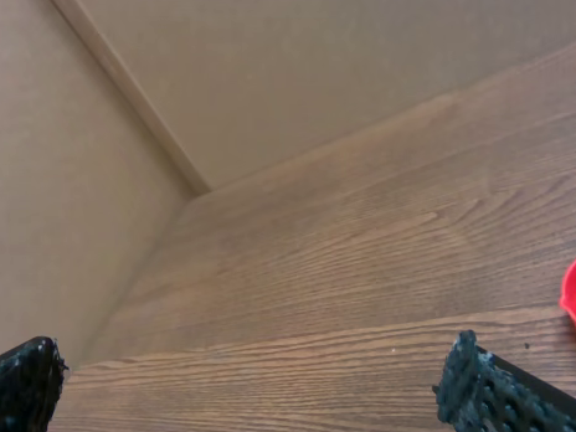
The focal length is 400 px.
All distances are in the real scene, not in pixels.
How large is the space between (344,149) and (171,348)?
357 mm

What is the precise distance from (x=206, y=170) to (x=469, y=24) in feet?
1.532

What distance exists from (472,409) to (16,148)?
62.3 cm

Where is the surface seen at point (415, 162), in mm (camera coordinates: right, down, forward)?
(142, -61, 467)

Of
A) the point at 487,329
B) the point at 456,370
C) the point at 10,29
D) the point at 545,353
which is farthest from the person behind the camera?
the point at 10,29

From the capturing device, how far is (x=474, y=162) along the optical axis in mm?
408

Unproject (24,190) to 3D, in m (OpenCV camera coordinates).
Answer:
(-0.363, -0.035, 0.526)

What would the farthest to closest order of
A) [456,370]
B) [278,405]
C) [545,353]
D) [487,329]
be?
[278,405]
[487,329]
[545,353]
[456,370]

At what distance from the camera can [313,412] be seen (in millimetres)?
283

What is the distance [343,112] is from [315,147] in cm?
7.4

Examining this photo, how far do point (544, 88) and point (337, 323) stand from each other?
1.102 ft

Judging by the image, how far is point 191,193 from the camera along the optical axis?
79.1 cm

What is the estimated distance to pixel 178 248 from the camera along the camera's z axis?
639mm

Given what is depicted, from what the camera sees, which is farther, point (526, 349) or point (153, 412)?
point (153, 412)

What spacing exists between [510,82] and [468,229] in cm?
24.8

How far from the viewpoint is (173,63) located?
0.628 meters

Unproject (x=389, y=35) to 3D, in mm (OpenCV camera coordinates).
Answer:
(130, -234, 532)

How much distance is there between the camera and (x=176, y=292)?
528 millimetres

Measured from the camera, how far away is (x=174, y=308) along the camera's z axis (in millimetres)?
499

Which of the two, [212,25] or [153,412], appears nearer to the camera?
[153,412]

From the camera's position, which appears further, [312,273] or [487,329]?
[312,273]

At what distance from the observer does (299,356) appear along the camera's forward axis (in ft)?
1.082

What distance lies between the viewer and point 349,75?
0.574 meters
